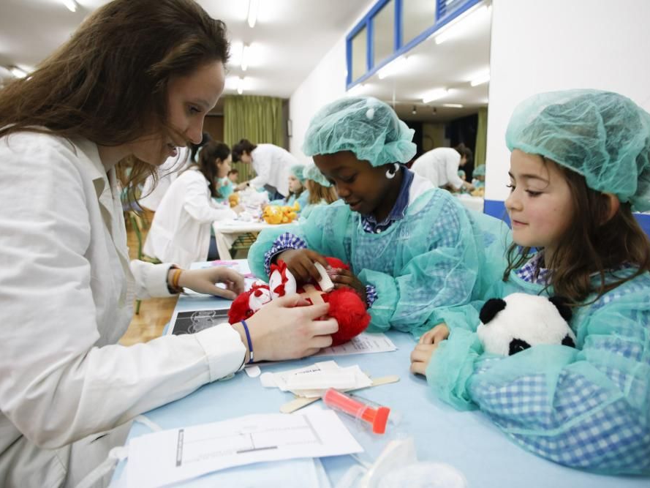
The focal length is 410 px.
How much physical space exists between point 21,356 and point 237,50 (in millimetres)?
6710

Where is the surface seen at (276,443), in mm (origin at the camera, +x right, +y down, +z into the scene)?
(-73, 304, 630)

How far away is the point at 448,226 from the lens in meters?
1.18

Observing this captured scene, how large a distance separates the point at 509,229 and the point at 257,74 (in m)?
7.81

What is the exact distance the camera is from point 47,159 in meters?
0.75

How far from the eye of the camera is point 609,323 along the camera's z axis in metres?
0.68

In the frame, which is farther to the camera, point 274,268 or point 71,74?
point 274,268

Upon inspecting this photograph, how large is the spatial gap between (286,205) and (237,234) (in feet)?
3.71

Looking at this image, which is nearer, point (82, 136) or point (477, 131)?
point (82, 136)

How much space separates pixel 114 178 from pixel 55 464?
682mm

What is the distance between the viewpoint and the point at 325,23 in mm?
5309

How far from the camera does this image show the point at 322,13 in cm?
499

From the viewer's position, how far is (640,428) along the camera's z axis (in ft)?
1.84

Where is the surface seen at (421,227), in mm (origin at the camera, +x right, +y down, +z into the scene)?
(286, -50, 1201)

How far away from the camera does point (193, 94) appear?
3.09ft

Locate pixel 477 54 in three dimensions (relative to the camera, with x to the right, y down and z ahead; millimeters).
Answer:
(961, -1189, 2542)

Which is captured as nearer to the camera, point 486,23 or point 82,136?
point 82,136

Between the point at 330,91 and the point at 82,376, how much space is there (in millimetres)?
6364

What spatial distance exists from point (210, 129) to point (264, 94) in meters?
2.34

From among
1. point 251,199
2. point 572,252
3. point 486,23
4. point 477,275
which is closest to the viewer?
point 572,252

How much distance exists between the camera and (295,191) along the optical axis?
16.3ft

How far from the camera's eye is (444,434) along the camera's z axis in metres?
0.67

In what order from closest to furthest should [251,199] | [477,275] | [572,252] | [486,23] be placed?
[572,252] → [477,275] → [486,23] → [251,199]
